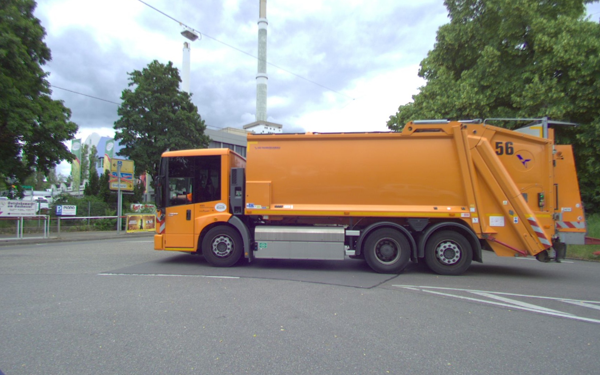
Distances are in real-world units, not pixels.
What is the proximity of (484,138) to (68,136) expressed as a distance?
19443 millimetres

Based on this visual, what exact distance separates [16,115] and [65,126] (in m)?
2.33

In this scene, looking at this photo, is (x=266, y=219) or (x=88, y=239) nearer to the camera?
(x=266, y=219)

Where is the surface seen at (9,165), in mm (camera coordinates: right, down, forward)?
(-14750, -1069, 17449)

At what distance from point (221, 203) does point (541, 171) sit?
710 cm

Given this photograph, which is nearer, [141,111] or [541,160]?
[541,160]

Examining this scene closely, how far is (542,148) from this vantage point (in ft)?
26.8

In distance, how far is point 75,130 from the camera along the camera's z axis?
18.3 meters

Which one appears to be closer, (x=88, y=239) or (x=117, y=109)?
(x=88, y=239)

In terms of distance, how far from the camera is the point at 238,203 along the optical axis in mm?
8628

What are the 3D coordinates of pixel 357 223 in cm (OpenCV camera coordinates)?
(131, 82, 859)

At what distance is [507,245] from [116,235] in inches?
657

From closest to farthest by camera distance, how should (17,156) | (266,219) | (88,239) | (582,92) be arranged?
1. (266,219)
2. (582,92)
3. (88,239)
4. (17,156)

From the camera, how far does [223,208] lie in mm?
8663

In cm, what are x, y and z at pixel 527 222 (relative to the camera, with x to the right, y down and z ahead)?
(483, 72, 808)

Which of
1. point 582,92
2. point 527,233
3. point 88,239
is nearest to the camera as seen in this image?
point 527,233

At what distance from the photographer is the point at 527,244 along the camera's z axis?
798cm

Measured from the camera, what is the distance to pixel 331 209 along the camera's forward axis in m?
8.69

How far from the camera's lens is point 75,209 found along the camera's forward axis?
1915 cm

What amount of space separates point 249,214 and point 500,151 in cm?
575

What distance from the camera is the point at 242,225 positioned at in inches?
363

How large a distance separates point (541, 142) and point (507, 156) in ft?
2.57

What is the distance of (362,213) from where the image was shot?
828 centimetres
